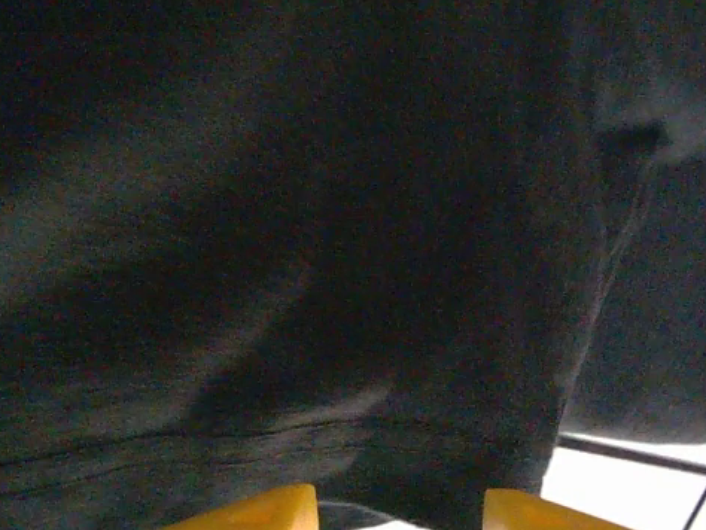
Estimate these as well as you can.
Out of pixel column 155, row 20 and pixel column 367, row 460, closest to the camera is pixel column 155, row 20.
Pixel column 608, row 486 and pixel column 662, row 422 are 2.8 cm apart.
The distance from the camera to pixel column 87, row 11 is 8.6 cm.
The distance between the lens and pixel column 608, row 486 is 16.7 cm.
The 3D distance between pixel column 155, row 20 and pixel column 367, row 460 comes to 8.8 cm.
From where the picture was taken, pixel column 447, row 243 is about 11.3 cm away.
